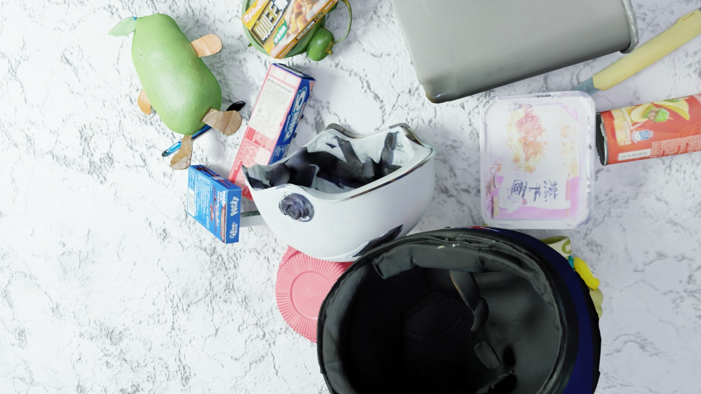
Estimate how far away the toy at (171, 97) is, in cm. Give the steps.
Opposite edges: (124, 18), (186, 168)
Actual span ≈ 25.2 cm
Span in pixels = √((186 − 124)² + (168 − 18)²) = 162 px
Focal length ≈ 500 px
Distance = focal length × actual span / span in pixels = 500 × 25.2 / 162 = 77.8 cm
